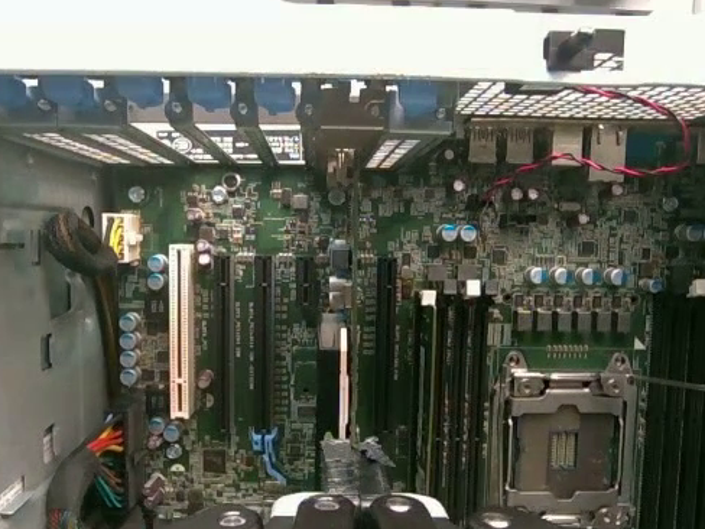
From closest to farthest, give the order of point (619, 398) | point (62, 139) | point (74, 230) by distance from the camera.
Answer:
point (62, 139), point (74, 230), point (619, 398)

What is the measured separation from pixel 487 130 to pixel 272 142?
0.111 meters

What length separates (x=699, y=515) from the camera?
0.304 meters

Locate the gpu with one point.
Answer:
(341, 379)

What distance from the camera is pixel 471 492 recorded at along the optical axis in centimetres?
29.5

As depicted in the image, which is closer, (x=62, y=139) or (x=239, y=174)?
(x=62, y=139)

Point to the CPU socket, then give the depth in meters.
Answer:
(558, 441), 0.298 meters

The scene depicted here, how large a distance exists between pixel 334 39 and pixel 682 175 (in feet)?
0.778

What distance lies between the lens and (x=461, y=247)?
0.292m

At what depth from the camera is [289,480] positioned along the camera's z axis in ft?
0.957

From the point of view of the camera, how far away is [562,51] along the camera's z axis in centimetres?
13.9

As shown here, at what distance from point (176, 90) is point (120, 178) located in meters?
0.126

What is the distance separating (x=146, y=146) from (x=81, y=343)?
0.101 m

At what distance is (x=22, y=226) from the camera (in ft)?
0.671

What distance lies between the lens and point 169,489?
28.8 centimetres

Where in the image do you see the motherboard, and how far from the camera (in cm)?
[299,218], 28.7 cm

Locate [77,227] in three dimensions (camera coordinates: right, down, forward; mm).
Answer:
(-117, -16, 236)

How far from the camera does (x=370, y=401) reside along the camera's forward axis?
290 millimetres

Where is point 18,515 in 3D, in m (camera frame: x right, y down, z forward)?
(-0.124, 0.093, 0.200)
